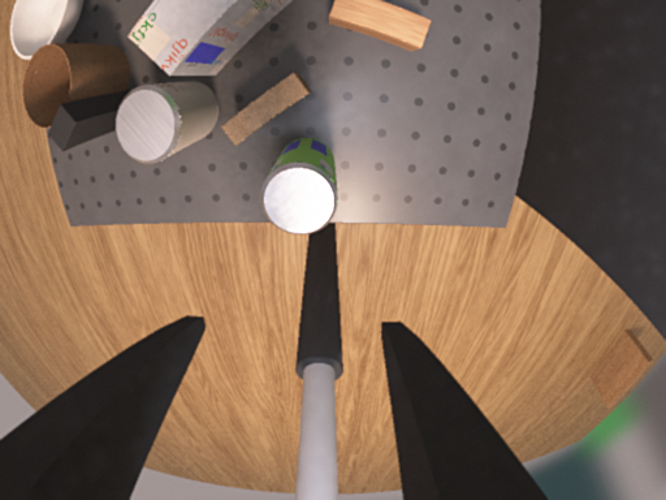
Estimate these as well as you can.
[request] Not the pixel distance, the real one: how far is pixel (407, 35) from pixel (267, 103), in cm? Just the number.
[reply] 15.6
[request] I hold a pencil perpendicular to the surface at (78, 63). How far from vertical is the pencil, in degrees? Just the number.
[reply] 90
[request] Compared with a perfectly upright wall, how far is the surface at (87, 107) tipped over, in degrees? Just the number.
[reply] 0
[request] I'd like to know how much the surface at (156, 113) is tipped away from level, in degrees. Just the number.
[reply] 0
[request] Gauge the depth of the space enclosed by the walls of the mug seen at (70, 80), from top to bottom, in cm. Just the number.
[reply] 10.8
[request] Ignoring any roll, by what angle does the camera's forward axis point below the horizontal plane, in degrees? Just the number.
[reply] 59
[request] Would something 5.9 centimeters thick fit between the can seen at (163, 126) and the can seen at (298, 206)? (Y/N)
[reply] Y
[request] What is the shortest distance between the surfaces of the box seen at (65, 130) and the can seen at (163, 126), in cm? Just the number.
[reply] 3.2
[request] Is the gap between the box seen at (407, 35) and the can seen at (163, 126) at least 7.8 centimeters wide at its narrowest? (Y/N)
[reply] Y
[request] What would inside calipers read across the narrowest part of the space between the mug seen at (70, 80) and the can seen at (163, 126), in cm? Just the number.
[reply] 6.6
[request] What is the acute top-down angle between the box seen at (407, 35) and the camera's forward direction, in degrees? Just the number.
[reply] 71
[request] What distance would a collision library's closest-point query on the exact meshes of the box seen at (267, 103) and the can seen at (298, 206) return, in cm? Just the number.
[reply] 3.6
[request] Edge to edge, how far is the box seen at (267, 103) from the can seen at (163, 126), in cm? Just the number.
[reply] 2.4
